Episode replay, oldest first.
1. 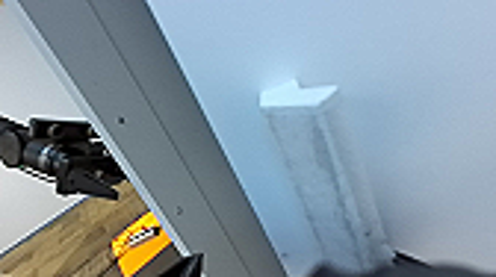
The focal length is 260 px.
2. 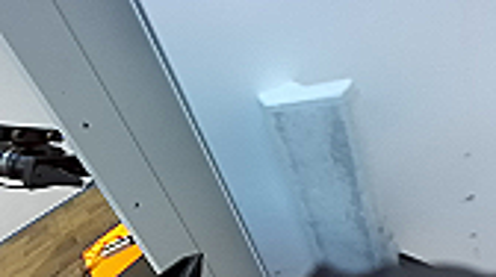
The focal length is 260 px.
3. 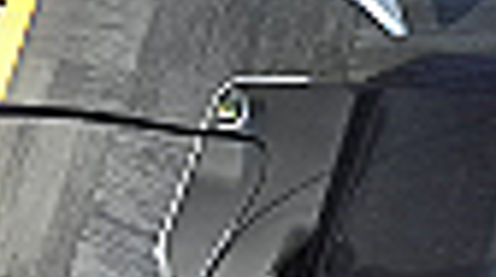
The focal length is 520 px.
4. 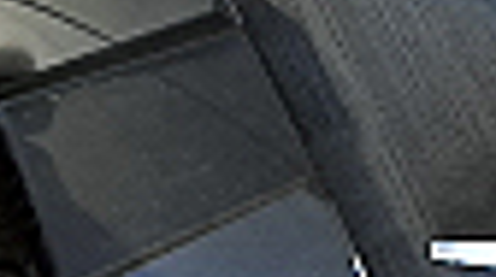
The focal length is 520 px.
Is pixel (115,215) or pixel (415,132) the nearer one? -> Pixel (115,215)
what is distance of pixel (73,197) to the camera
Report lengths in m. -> 0.48 m
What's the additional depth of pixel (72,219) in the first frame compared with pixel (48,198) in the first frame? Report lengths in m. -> 1.00 m
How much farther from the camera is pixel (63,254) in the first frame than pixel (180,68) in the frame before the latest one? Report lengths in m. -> 1.00 m
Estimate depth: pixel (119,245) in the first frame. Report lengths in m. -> 2.00 m
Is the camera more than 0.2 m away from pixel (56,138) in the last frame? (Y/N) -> Y
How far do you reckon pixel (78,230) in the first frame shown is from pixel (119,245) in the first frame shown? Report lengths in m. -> 0.82 m
